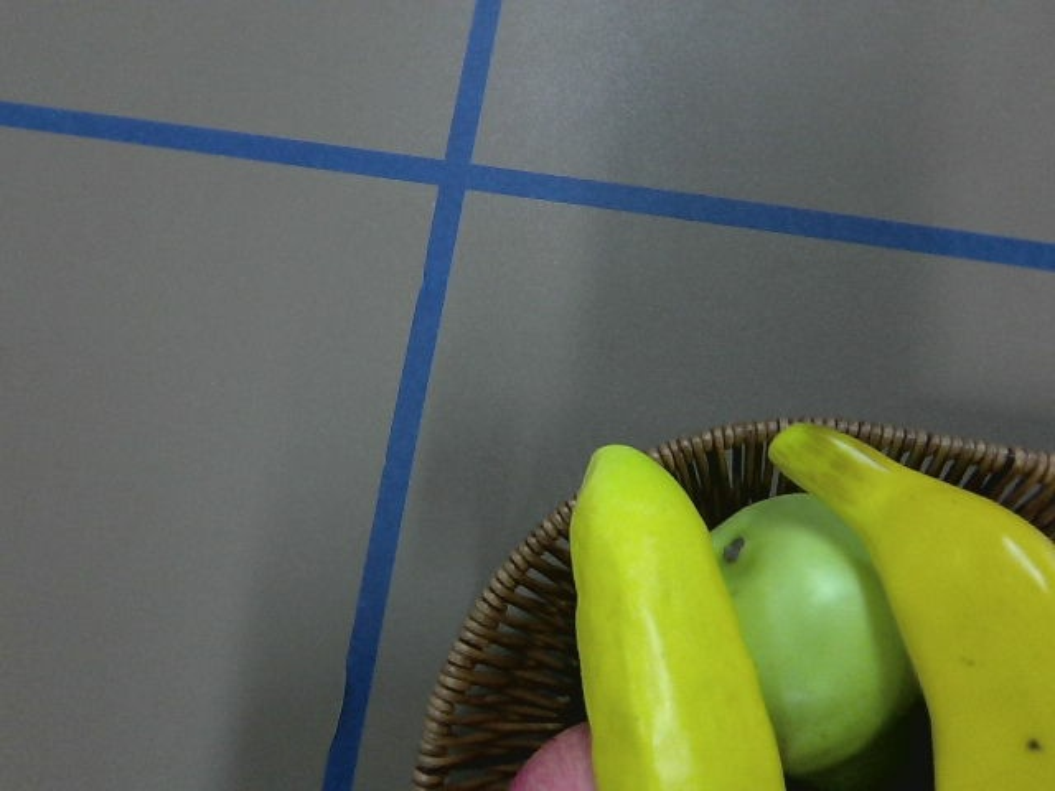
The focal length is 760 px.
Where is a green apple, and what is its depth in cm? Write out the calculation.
Pixel: (821, 638)
Edges: (778, 497), (859, 751)
Apparent size = √((859 − 778)² + (751 − 497)²) = 267 px
Real size ≈ 6.3 cm
Depth = focal length × real size / apparent size = 760 × 6.3 / 267 = 17.9 cm
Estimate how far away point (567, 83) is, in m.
0.29
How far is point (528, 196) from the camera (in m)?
0.28
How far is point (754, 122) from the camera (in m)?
0.28
